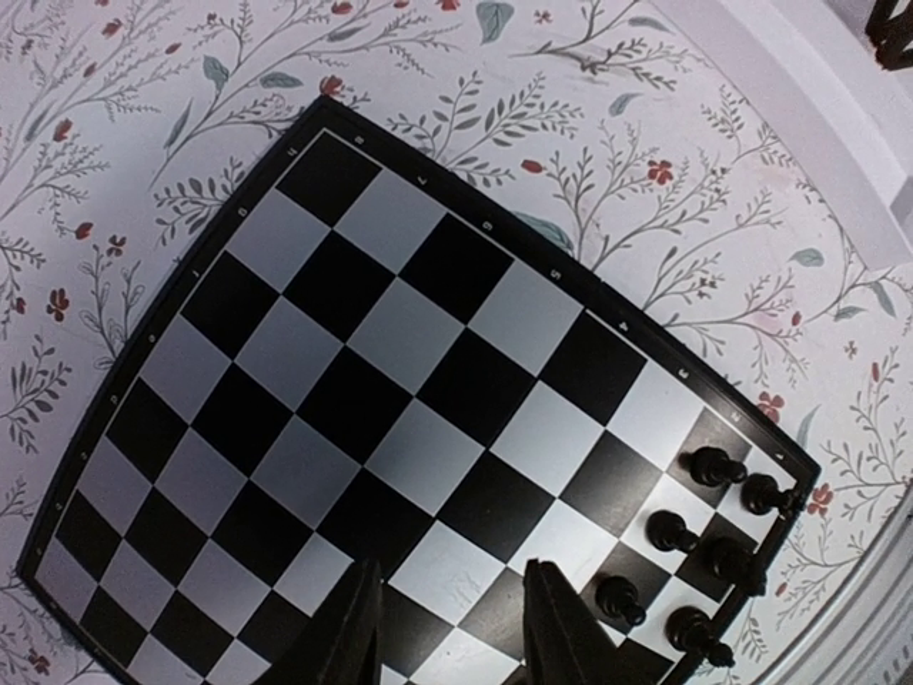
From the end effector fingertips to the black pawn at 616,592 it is 10cm.
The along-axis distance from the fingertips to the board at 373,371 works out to 9cm.
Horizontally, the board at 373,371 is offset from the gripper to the left.
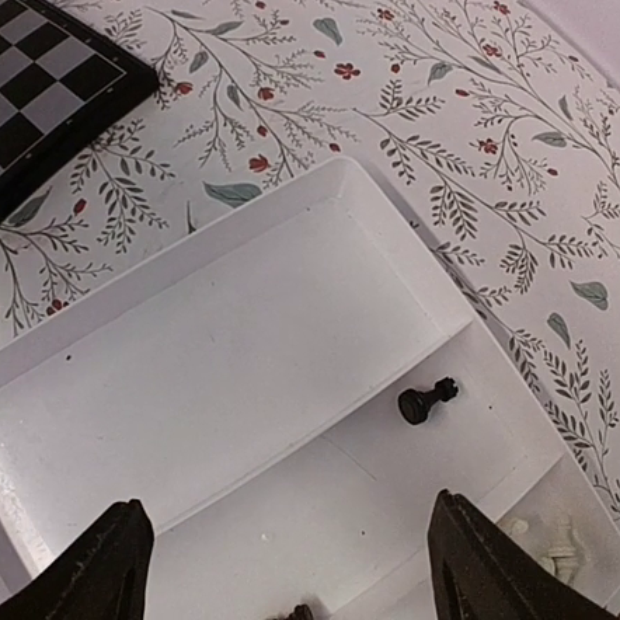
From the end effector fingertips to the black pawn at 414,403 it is 13cm.
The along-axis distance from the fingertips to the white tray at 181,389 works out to 11cm.
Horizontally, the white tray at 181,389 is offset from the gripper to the left.
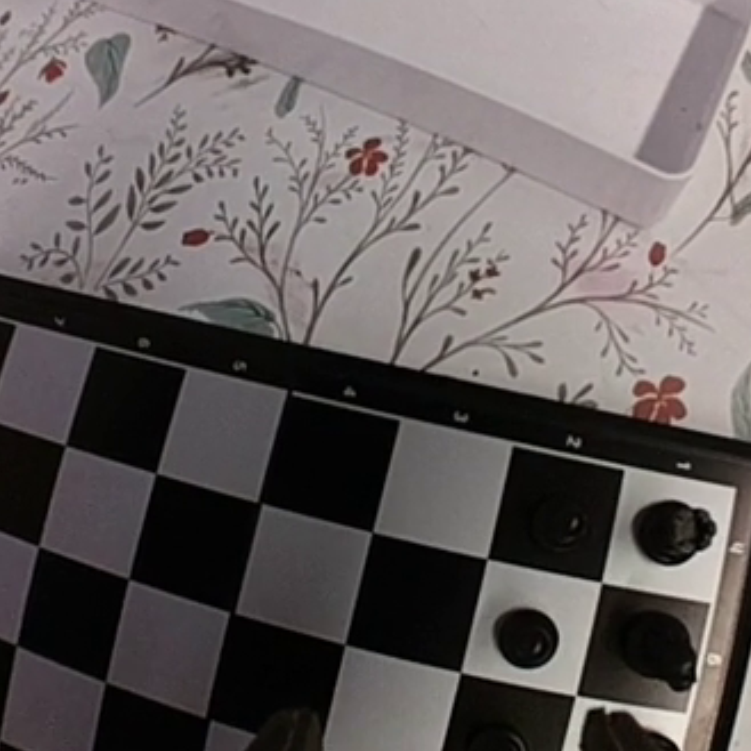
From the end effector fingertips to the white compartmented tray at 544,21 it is 24cm.
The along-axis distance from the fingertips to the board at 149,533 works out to 10cm.
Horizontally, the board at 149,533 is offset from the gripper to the left.
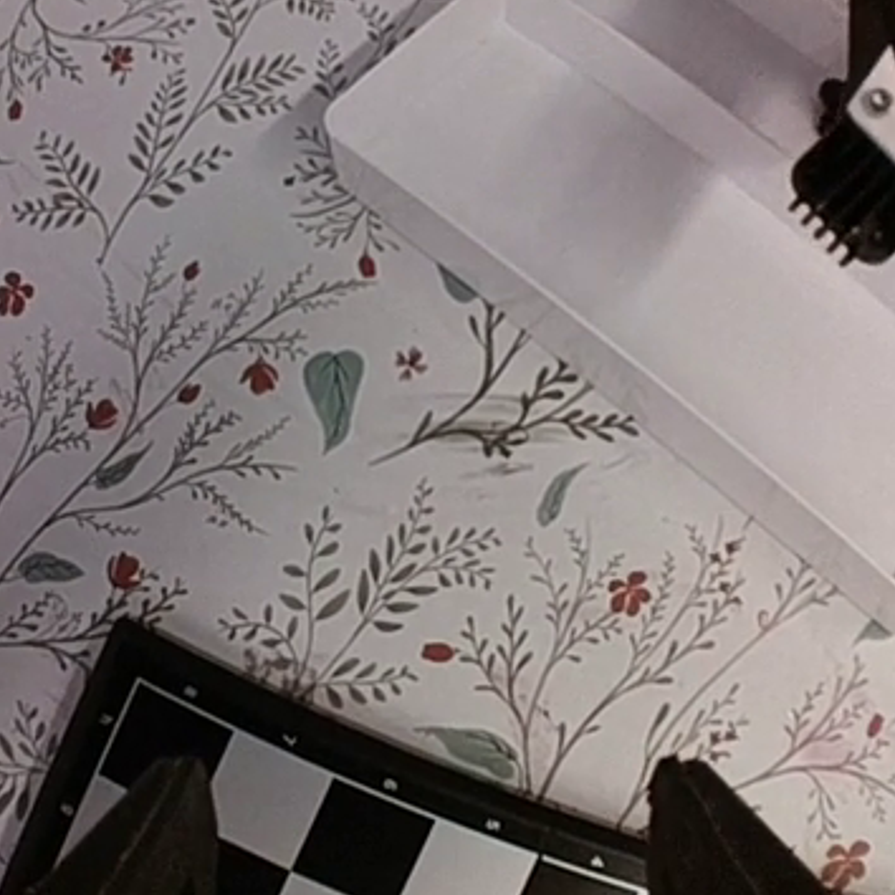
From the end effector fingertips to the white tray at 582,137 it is 26cm.
